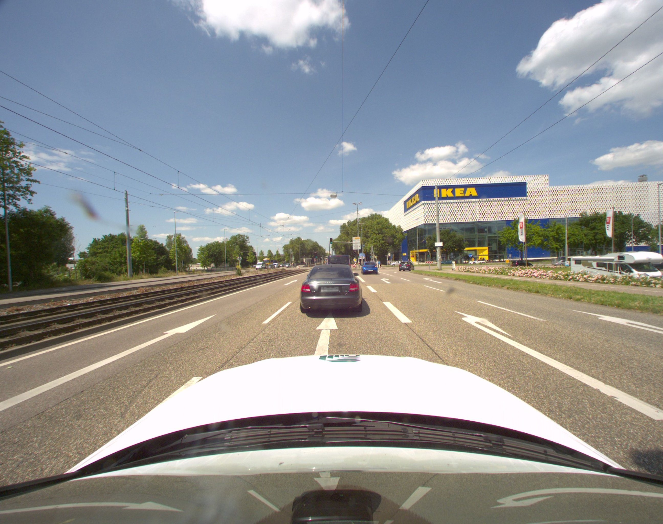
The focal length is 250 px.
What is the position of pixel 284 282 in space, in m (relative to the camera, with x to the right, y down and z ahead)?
(-3.86, 1.66, 18.63)

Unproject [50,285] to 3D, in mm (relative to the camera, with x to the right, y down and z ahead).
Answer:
(-26724, 2332, 23177)

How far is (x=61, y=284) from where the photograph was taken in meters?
24.3

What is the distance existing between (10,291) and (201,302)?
23980 mm

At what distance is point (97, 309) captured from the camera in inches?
366

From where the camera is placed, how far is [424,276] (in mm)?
23089

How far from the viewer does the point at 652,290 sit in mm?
9379

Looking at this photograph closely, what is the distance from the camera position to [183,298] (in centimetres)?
1275

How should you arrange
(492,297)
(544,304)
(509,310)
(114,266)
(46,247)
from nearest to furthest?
1. (509,310)
2. (544,304)
3. (492,297)
4. (46,247)
5. (114,266)

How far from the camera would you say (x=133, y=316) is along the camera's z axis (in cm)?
809

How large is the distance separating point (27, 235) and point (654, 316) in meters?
38.5

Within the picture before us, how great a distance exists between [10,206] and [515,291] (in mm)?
35758

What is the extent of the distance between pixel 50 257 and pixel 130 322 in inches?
1101

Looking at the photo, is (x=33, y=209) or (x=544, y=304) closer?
(x=544, y=304)

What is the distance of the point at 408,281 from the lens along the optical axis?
17694 mm

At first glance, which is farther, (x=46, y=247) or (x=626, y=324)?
(x=46, y=247)

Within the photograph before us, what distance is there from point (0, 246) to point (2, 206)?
213 inches

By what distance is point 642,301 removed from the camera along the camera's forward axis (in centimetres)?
722

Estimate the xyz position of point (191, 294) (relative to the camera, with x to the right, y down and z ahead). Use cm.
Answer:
(-823, 191, 1416)

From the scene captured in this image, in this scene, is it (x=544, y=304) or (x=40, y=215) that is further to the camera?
(x=40, y=215)

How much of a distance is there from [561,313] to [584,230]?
103776mm

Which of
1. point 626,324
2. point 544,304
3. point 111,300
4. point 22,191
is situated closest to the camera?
point 626,324

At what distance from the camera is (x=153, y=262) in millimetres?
76579
